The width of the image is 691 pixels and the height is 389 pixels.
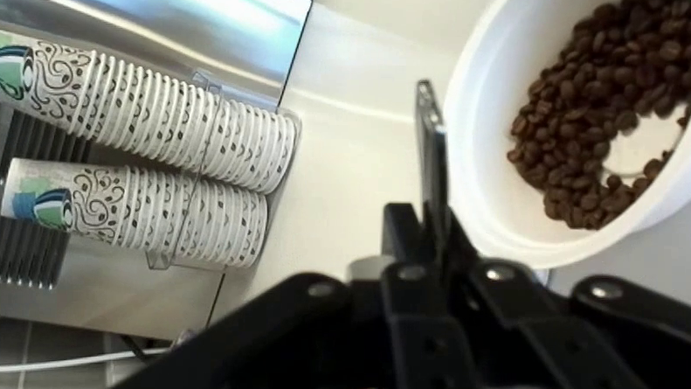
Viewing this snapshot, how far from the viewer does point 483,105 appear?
0.348 metres

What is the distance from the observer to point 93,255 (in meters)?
0.736

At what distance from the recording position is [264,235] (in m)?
0.714

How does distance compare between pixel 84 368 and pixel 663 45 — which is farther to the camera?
pixel 84 368

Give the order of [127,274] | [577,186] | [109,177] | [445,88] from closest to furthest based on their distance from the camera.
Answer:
[577,186] < [445,88] < [109,177] < [127,274]

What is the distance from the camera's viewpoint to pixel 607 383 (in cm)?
9.3

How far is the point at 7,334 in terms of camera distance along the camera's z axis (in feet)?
2.513

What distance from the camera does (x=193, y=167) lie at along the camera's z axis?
67.3cm

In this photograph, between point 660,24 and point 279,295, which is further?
point 660,24

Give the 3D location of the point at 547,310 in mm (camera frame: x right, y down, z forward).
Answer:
(35, 20, 117)

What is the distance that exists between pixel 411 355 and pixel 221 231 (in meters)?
0.612

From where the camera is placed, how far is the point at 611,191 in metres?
0.308

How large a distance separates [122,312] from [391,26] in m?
0.476

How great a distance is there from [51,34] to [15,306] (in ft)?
1.037

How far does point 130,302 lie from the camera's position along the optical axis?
2.529 feet

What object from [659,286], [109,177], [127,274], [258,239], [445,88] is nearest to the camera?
[659,286]

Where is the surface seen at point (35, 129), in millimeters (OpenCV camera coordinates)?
(-328, -68, 654)

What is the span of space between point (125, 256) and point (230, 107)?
23.0cm

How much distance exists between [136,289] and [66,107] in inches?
10.55

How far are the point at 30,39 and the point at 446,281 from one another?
0.573 m

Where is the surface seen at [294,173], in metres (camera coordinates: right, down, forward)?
(-0.055, -0.023, 0.685)

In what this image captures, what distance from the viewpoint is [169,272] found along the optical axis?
777 mm

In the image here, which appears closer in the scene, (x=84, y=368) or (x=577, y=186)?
(x=577, y=186)
